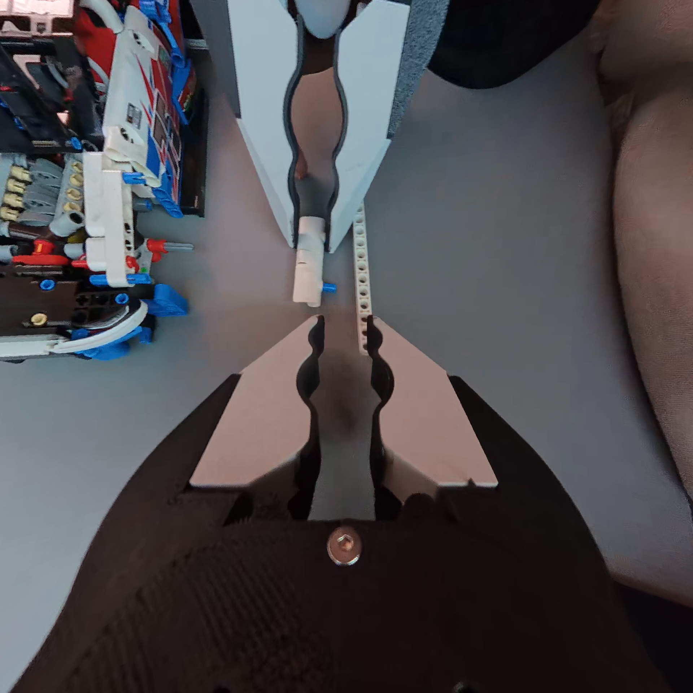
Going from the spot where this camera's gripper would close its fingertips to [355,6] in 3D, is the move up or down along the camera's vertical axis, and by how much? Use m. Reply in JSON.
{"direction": "up", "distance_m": 0.125}

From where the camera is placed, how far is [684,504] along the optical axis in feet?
0.50

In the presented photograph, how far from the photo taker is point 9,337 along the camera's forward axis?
4.75 inches

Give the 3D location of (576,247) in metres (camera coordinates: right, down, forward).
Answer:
(0.152, -0.066, 0.192)

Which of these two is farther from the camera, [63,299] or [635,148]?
[635,148]

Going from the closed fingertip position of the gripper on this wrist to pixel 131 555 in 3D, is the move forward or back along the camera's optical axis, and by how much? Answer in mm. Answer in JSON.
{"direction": "back", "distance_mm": 101}

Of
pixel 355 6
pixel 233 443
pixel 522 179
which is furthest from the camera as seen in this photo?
pixel 522 179

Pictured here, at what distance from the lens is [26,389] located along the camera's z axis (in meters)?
0.15

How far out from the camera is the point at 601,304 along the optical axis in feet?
0.60

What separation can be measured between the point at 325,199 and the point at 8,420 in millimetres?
208

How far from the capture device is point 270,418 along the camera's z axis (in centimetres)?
7.9

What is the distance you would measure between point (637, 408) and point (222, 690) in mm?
223

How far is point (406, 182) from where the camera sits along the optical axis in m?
0.20

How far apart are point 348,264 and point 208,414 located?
12.7 centimetres

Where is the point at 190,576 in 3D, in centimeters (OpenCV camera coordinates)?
(-2.5, 3.7, 4.6)

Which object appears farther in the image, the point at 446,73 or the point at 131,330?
the point at 446,73

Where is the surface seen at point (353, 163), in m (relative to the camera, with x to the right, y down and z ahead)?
(0.003, -0.088, 0.139)

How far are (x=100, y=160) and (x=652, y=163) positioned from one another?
297 millimetres

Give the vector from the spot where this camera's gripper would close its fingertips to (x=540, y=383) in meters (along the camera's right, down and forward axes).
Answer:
(0.111, 0.035, 0.014)

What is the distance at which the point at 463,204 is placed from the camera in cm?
19.5

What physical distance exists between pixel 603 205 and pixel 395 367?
0.718 feet

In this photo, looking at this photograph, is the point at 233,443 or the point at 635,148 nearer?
the point at 233,443

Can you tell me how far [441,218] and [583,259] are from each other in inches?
3.76

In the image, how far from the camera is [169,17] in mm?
166

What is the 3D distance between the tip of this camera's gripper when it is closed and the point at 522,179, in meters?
0.17

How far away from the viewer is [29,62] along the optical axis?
5.15 inches

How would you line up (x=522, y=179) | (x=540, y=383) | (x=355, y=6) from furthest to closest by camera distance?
(x=522, y=179)
(x=540, y=383)
(x=355, y=6)
